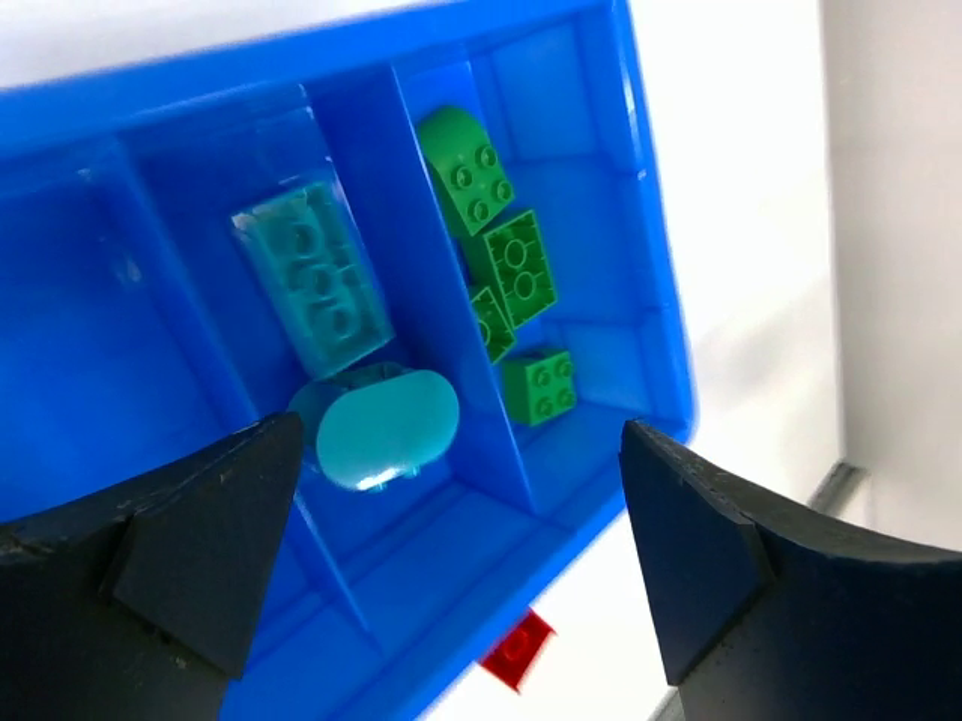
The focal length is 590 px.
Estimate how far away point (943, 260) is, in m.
0.533
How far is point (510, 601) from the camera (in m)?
0.211
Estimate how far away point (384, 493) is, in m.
0.264
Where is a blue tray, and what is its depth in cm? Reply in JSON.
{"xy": [145, 346], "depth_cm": 19.5}
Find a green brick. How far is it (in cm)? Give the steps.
Pixel: (538, 386)
Endpoints: (532, 353), (546, 419)
Size in pixels = sqrt((546 - 532)^2 + (419 - 353)^2) = 67 px
Physical size: about 3.4 cm
Depth = focal length * physical size / size in pixels = 590 * 3.4 / 67 = 29.9 cm
